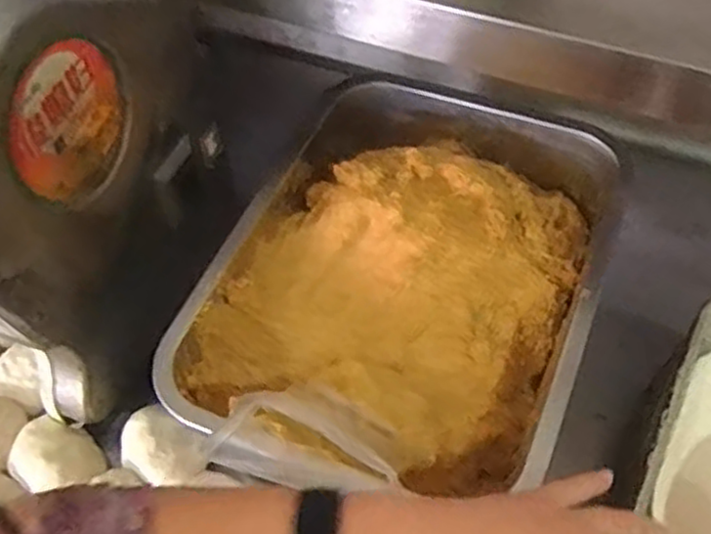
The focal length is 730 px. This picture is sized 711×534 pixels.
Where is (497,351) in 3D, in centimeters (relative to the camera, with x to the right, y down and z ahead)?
(10.5, 6.3, 52.9)

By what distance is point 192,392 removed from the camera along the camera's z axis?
504mm

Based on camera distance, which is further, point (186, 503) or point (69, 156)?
point (69, 156)

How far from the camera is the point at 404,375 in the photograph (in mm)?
524

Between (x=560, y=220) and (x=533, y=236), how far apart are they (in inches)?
1.78

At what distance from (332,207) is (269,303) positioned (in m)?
0.089

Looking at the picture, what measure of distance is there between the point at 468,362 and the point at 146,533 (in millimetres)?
291

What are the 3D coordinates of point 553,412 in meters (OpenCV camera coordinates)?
(0.122, 0.090, 0.441)

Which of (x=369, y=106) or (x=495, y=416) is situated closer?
(x=495, y=416)

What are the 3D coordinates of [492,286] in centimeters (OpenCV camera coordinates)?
(10.4, 1.6, 54.9)

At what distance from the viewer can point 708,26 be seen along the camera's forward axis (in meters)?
0.450

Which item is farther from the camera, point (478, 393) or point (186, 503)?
point (478, 393)

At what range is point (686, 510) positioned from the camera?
0.434m

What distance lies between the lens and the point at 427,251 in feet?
1.782

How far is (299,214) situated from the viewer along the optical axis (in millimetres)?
594

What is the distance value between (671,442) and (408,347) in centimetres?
18.8

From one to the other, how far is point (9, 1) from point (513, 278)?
37.0 cm

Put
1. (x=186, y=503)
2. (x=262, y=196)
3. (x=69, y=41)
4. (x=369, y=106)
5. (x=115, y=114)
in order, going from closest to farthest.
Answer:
(x=186, y=503), (x=69, y=41), (x=115, y=114), (x=262, y=196), (x=369, y=106)

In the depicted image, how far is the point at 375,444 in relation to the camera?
47.1cm

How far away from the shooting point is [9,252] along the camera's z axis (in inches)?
16.19

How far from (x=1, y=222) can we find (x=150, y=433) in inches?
9.24

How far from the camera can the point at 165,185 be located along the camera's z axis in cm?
57.2

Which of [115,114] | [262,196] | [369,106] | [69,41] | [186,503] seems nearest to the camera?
[186,503]
